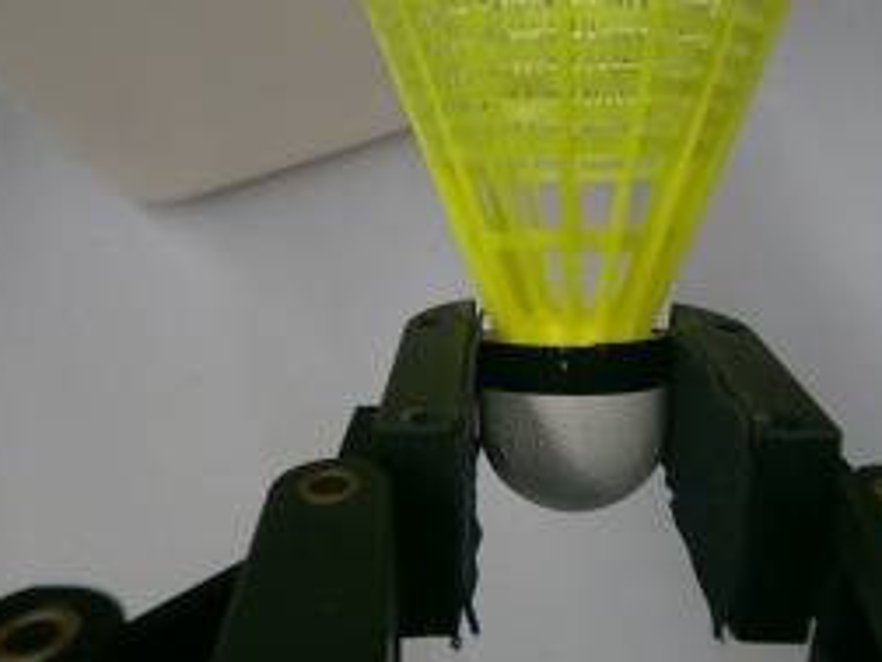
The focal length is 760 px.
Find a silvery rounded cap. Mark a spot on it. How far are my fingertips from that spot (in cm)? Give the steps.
Where the fingertips would meet: at (555, 366), depth ≈ 11.2 cm
Silvery rounded cap: at (572, 404), depth ≈ 9.1 cm
Forward = object depth - fingertip depth = 9.1 - 11.2 = -2.1 cm
Right of the fingertips ≈ 0.0 cm
Down from the fingertips ≈ 0.3 cm
Straight-line distance = sqrt(forward^2 + right^2 + down^2) = sqrt((-2.1)^2 + 0.0^2 + 0.3^2) = 2.1 cm
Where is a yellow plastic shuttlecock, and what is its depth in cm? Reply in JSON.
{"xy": [575, 5], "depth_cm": 7.5}
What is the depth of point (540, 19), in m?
0.076
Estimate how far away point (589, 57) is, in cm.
7.7
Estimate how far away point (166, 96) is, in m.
0.218
